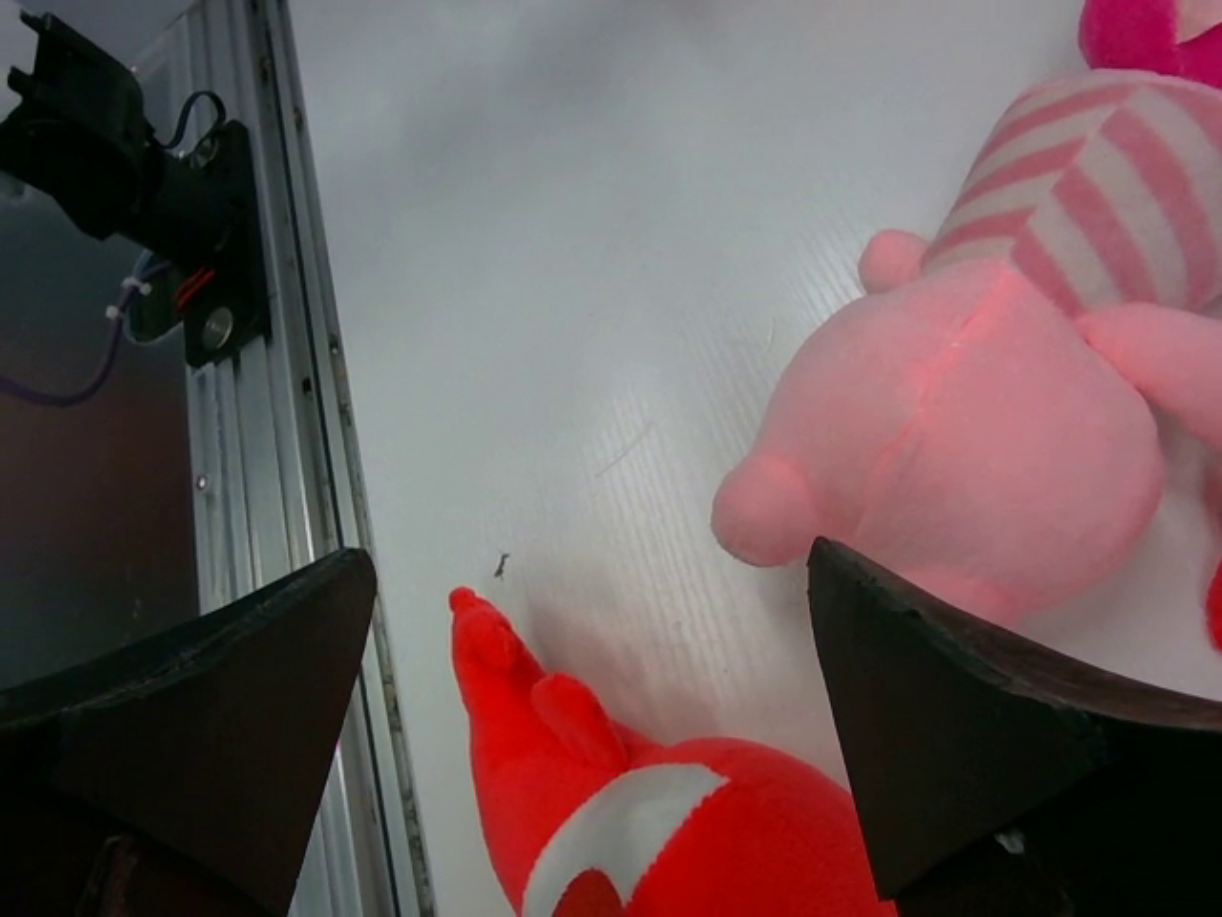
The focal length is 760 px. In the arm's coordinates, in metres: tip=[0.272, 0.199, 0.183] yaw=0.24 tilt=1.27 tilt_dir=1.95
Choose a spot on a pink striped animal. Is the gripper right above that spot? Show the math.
Pink striped animal: pixel (961, 430)
Spot straight below the gripper: (780, 652)
Error right in the picture ~ 0.073 m
Error up in the picture ~ 0.047 m
Picture right, in the arm's axes = (cos(yaw), sin(yaw)) = (cos(0.24), sin(0.24)) = (0.971, 0.238)
Picture up, in the arm's axes = (-sin(yaw), cos(yaw)) = (-0.238, 0.971)
Move = error right * picture right + error up * picture up = 0.073 * (0.971, 0.238) + 0.047 * (-0.238, 0.971) = (0.060, 0.063) m
Goal = tip + move = (0.272, 0.199) + (0.060, 0.063) = (0.332, 0.262) m
Length of the move = sqrt(0.060**2 + 0.063**2) = 0.087 m
Lined up (within 0.02 m)? 0.087 >= 0.02, so no
